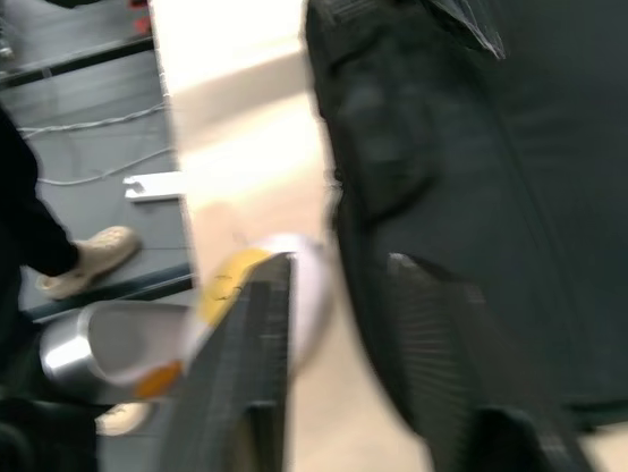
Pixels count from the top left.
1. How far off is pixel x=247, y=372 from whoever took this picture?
6.3 cm
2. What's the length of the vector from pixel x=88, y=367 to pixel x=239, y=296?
36.5 cm
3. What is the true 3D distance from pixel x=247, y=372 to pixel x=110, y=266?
100.4 cm
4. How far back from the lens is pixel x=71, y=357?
37.9 cm
